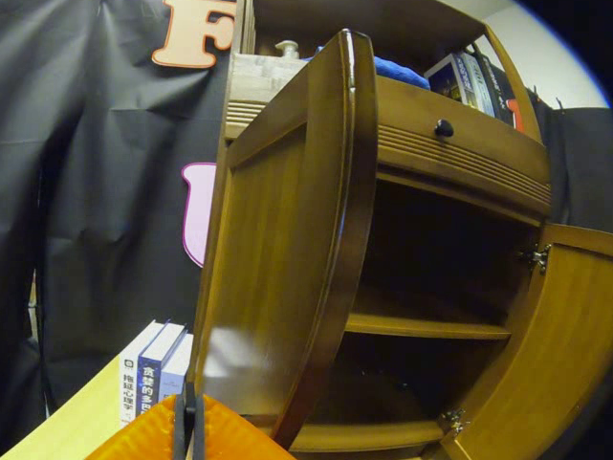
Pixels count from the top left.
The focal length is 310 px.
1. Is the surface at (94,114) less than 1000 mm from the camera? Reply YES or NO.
YES
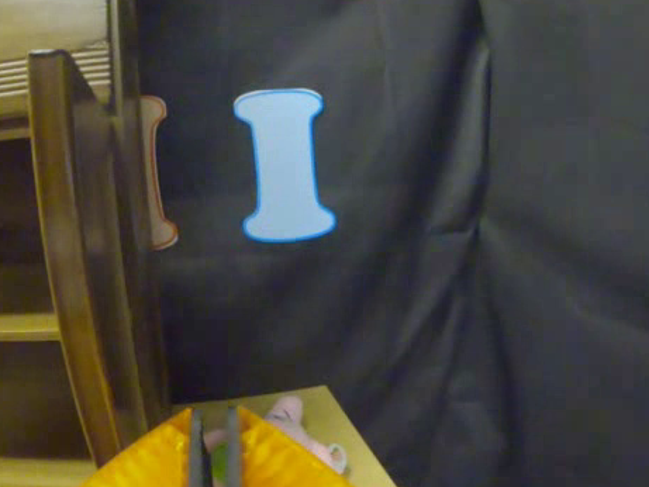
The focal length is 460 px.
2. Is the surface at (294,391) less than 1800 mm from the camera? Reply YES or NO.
YES
